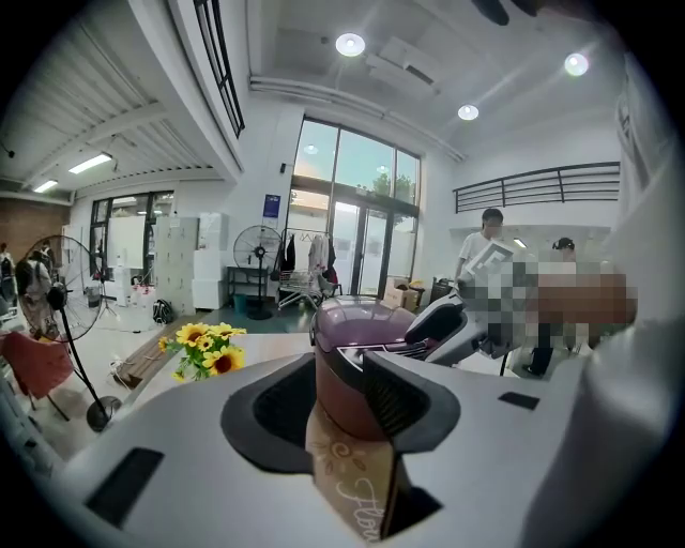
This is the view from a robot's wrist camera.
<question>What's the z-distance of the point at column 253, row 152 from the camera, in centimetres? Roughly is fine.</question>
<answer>The depth is 262 centimetres.</answer>
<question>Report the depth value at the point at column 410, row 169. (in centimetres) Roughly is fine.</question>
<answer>Maybe 415 centimetres.</answer>
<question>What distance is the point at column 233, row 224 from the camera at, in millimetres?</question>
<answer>I'd estimate 2755 millimetres.</answer>
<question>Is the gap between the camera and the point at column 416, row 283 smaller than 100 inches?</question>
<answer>No.</answer>
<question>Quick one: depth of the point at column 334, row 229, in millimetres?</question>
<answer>3712 millimetres from the camera.</answer>
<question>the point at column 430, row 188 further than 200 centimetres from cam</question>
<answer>Yes.</answer>
